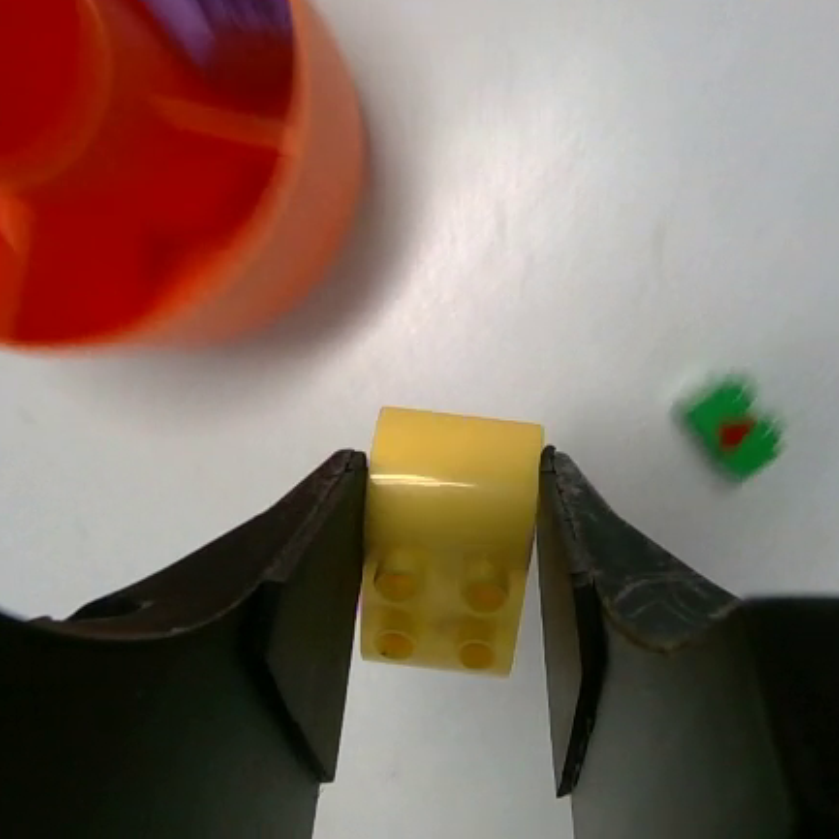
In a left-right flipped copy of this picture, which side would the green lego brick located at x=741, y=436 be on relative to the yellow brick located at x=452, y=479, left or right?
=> left
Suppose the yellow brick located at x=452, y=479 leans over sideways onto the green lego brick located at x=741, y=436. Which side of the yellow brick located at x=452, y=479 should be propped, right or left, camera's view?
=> right
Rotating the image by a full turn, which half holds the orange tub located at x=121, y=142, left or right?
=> left
